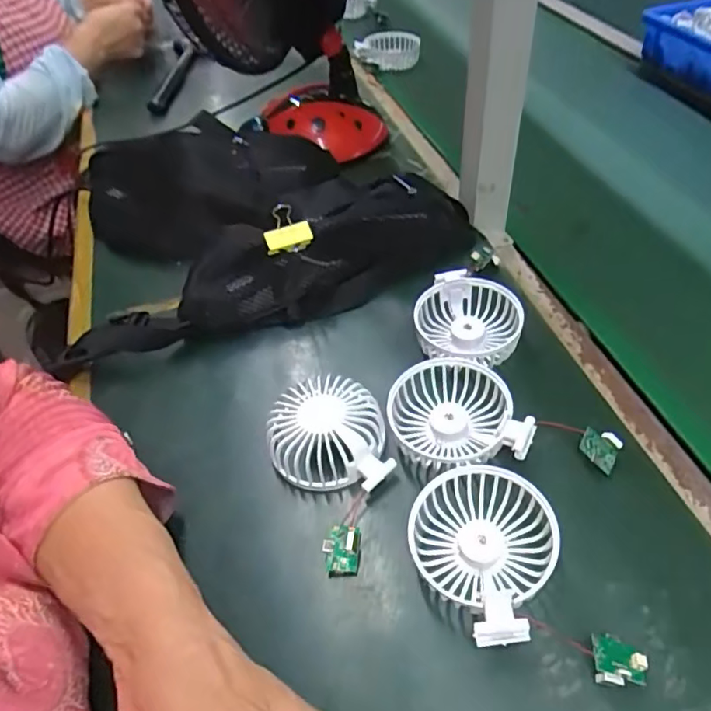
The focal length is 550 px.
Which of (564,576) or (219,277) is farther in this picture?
(219,277)

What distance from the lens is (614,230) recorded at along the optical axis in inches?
21.69

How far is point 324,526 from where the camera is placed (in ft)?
1.24

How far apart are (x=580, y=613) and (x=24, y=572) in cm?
31.4

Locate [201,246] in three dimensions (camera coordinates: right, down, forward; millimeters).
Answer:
(-156, -111, 578)

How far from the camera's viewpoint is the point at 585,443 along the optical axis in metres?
0.37

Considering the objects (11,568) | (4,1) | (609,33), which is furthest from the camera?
(609,33)

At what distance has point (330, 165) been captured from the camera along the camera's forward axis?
0.64m

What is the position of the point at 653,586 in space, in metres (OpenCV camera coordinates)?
(0.183, 0.141, 0.322)

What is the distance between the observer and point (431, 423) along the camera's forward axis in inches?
15.99

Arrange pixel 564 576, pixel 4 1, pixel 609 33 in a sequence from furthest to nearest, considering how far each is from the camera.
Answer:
pixel 609 33
pixel 4 1
pixel 564 576

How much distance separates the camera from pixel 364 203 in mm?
523

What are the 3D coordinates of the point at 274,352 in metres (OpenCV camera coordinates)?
(-0.070, -0.002, 0.491)

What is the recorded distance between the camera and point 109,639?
0.820ft

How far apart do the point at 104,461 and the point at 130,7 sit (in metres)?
0.88

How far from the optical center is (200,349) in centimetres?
49.9

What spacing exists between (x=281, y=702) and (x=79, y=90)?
91.0 cm

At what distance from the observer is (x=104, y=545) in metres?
0.27

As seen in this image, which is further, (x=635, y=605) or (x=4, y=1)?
(x=4, y=1)

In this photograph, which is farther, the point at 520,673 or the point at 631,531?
the point at 631,531

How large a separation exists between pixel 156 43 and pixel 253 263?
733 millimetres

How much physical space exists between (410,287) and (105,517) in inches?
12.77

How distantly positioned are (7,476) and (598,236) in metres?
0.54
